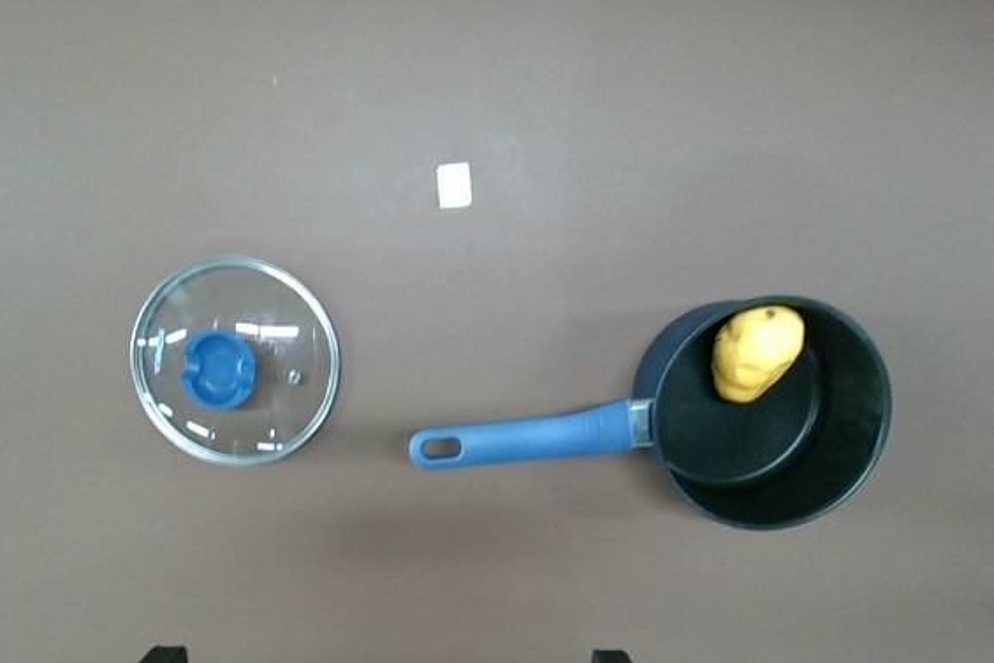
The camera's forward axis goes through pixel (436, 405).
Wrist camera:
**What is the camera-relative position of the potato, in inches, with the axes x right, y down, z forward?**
[8.5, -1.5, 18.1]

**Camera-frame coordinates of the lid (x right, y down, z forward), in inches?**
[-6.0, -0.7, 20.3]

